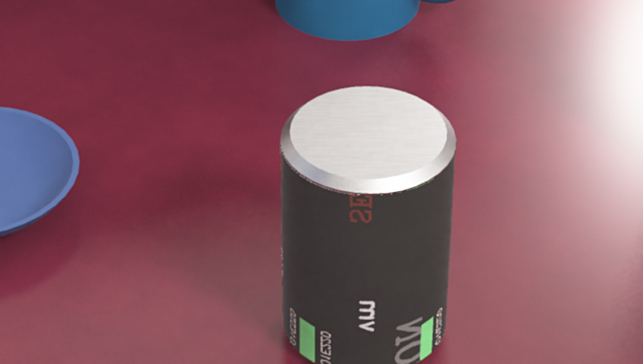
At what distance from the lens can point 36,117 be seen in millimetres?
953

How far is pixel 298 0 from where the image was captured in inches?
41.09

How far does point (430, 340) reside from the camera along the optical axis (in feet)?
2.740

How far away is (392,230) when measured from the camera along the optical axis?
0.781 m

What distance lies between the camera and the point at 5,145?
956 mm

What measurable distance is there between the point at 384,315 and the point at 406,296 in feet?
0.042

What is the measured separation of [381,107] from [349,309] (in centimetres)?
8.8

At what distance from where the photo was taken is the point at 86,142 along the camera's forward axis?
97.2cm

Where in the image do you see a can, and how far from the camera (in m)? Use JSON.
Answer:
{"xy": [366, 227], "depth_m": 0.778}

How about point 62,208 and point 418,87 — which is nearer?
point 62,208

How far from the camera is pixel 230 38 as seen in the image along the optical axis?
3.442ft

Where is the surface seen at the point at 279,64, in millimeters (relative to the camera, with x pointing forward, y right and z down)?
(1028, -23, -64)

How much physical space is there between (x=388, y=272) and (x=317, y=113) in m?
0.074

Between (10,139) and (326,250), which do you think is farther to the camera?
(10,139)

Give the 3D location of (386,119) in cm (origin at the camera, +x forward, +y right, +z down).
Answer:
(80.1, 2.7, -2.6)

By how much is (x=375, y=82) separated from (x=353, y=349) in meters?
0.233

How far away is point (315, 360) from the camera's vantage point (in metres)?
0.834

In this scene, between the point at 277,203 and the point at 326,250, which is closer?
the point at 326,250
